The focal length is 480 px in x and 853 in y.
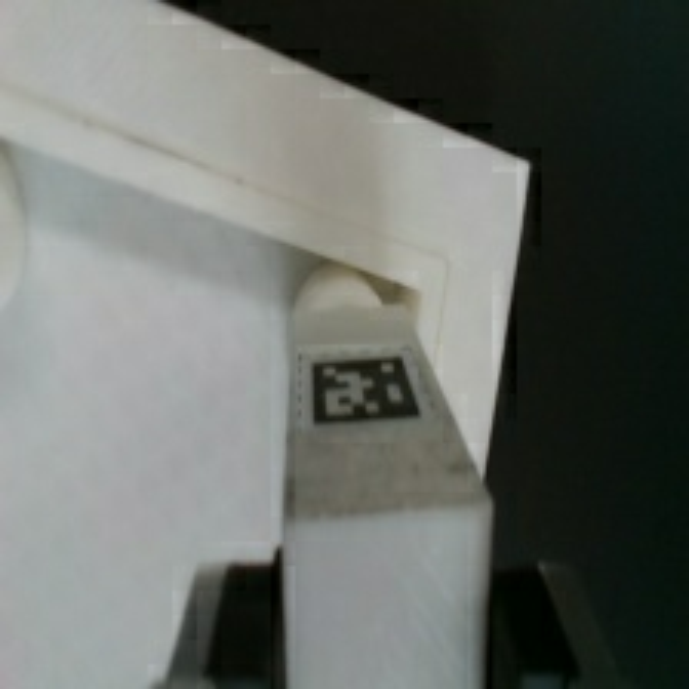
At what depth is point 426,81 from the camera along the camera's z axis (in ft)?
0.54

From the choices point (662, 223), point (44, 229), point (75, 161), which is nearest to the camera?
point (75, 161)

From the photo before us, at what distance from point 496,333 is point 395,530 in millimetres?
90

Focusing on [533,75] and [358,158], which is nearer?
[358,158]

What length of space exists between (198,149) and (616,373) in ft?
0.52

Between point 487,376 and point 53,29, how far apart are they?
0.13 m

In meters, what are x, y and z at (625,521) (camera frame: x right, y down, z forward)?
(0.111, 0.041, 0.197)

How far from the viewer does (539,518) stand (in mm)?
191

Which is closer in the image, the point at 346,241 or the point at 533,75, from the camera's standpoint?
the point at 346,241

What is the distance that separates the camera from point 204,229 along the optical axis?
0.16 meters

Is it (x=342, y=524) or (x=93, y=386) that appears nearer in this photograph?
(x=342, y=524)

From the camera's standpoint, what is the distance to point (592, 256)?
0.592 feet

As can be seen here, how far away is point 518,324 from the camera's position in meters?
0.18

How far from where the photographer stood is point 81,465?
0.532ft

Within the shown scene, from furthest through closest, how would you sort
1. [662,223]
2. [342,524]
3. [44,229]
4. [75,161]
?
[662,223] > [44,229] > [75,161] > [342,524]

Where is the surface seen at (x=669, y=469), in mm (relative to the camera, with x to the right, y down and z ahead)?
(129, 29, 197)

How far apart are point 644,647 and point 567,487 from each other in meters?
0.06

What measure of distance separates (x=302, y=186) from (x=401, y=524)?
80mm

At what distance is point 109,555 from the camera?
167 millimetres

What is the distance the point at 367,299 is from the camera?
0.474 feet

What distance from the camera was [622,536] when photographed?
0.20 m

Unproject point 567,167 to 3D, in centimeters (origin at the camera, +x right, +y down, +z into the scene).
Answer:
(7.8, -3.5, 17.5)

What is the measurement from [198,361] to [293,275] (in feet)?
0.12
